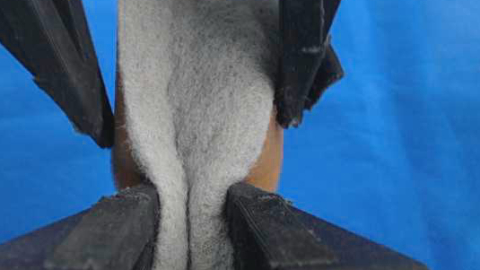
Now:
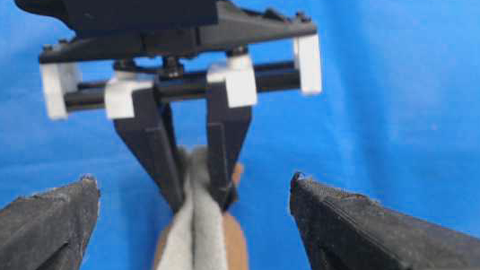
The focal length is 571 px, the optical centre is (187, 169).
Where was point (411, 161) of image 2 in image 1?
[451, 114]
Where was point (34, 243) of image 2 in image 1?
on the gripper
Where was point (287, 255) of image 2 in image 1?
hidden
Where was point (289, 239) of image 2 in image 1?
hidden
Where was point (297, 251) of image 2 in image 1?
hidden
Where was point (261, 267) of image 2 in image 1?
hidden
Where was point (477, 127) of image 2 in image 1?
out of view
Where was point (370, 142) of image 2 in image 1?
[403, 88]
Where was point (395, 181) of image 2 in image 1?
[431, 140]
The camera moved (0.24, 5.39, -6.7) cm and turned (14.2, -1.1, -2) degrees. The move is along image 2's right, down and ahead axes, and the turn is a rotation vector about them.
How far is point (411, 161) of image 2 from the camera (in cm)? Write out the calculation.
Same point in image 1: (451, 114)
Lens distortion: small
Without the rotation = (451, 114) rotated by (-14.2, 1.1, 2) degrees = (466, 266)
Parallax in y = 266 − 161 = 105 px
Pixels from centre = 266 − 169 = 97 px
Depth = (focal length × move down − pixels from centre × move ahead) ÷ parallax = (571 × 5.39 − 97 × (-6.7)) ÷ 105 = (3077.69 − (-649.9)) ÷ 105 = 3727.59 ÷ 105 = 35.5 cm
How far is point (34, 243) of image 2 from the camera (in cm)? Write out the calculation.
Same point in image 1: it moves with the camera, so can't triangulate
Estimated depth ≈ 11.9 cm
